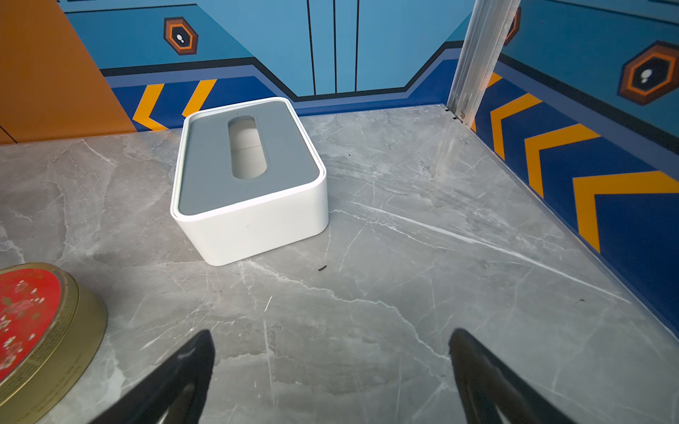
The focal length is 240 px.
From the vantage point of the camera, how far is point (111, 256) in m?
0.225

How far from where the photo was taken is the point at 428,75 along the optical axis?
42.1cm

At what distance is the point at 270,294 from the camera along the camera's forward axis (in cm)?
19.5

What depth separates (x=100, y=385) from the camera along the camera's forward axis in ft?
0.513

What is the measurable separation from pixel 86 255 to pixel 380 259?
278 mm

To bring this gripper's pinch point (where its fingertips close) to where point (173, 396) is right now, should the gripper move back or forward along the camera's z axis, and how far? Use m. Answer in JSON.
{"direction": "back", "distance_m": 0.022}

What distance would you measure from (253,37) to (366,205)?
29.6 centimetres

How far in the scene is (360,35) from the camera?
1.209 feet

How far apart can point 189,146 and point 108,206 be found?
0.423ft

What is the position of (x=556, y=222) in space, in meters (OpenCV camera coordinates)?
(0.222, 0.016, 0.235)

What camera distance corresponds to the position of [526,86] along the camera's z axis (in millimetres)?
327

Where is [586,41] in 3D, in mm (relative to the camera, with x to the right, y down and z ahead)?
(269, -162, 251)

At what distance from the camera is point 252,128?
267 millimetres

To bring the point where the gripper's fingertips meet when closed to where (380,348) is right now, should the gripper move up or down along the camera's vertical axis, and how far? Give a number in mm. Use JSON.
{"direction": "down", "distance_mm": 44}

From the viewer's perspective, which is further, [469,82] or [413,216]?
[469,82]

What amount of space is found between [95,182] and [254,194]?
264 millimetres

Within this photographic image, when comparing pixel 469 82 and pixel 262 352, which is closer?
pixel 262 352

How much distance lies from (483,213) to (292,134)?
8.32 inches

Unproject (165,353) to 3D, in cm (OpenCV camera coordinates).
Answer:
(-11.8, 9.8, 16.9)

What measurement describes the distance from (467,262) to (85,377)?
29.5 cm

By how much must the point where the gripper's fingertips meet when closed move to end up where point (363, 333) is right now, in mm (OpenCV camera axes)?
(23, 37, 79)

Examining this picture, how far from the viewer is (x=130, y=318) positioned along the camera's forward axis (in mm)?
185

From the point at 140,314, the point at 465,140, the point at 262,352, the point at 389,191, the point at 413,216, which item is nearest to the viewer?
the point at 262,352

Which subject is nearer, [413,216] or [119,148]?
[413,216]

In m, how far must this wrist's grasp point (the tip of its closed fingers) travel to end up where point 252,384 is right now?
0.099

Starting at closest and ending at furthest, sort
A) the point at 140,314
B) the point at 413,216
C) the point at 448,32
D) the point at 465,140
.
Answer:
the point at 140,314
the point at 413,216
the point at 465,140
the point at 448,32

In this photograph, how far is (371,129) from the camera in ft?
1.190
